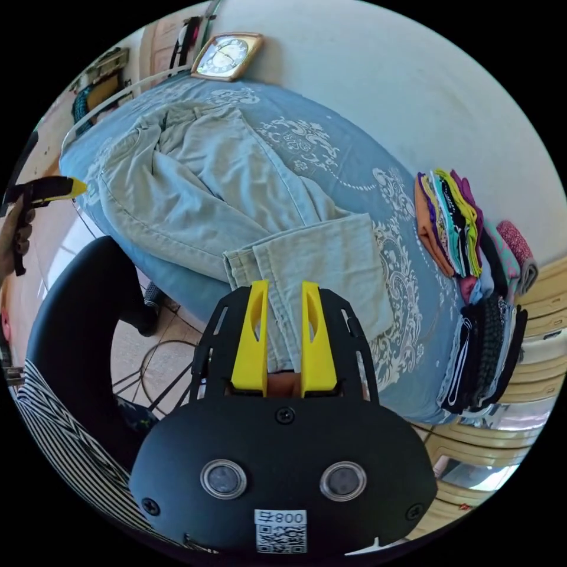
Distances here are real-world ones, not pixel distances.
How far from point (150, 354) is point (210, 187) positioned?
118.6 centimetres

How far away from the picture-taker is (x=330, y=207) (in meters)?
0.493

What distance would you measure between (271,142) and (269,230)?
429 millimetres

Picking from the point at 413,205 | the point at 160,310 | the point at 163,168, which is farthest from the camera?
the point at 160,310

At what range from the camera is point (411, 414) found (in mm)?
491

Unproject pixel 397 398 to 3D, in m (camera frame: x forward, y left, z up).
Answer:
(0.461, -0.425, -0.421)

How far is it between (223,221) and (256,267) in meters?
0.150

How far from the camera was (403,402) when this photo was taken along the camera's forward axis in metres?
0.468

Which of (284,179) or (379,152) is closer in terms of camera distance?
(284,179)

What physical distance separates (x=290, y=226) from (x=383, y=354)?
19.22 inches

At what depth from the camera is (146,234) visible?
30.9 centimetres

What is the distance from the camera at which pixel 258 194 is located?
41.9 cm

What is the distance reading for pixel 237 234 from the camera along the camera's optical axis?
384mm

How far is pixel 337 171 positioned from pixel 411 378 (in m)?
0.891

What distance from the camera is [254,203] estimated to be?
41.1 centimetres

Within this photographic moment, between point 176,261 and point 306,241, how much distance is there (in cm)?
31.5

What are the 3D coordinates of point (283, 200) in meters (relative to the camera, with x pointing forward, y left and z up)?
(0.449, 0.006, 0.256)

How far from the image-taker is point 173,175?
33.7 cm

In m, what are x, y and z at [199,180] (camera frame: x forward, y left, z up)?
(0.362, 0.234, 0.293)

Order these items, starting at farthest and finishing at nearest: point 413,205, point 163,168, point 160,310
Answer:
point 160,310 > point 413,205 > point 163,168

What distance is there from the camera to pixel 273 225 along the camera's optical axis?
1.360 feet

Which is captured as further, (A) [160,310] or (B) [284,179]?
(A) [160,310]

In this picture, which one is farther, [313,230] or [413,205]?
[413,205]
